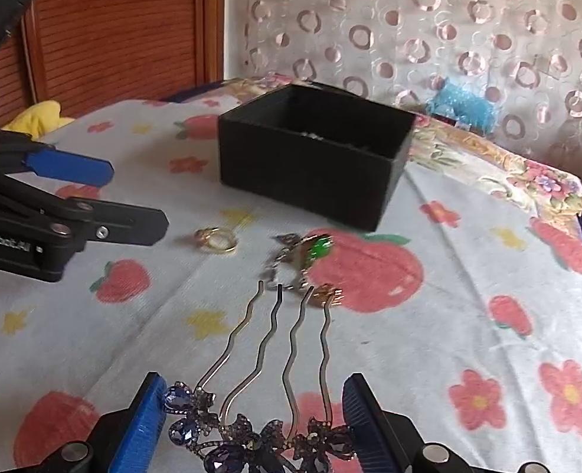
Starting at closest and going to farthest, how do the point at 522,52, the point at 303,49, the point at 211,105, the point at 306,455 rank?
the point at 306,455
the point at 211,105
the point at 522,52
the point at 303,49

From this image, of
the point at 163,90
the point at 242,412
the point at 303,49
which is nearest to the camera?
the point at 242,412

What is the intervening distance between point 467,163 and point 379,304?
1.079 meters

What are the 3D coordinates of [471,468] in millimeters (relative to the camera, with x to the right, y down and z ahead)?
(43, 50, 63)

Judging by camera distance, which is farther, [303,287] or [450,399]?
[303,287]

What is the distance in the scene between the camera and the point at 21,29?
2.001ft

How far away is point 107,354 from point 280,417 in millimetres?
90

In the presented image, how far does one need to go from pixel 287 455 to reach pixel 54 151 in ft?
0.681

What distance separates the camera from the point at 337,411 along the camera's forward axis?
145 mm

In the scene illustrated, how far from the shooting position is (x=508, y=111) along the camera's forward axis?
1687 millimetres

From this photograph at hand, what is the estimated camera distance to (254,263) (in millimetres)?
215

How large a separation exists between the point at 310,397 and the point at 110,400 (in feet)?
0.298

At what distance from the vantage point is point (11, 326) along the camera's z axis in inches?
6.19

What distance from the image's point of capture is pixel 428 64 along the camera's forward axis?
1.792 meters

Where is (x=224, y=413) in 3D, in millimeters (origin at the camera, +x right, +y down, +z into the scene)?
(-28, 74, 139)

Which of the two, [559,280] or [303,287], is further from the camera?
[559,280]

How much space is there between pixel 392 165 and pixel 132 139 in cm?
27.5

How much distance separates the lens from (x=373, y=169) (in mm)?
222

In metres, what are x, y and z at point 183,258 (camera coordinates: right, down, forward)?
(-0.065, 0.012, 0.213)

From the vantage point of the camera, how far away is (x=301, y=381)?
6.14 inches

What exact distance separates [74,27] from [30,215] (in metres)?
0.996

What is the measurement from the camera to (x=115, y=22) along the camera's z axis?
0.868 meters
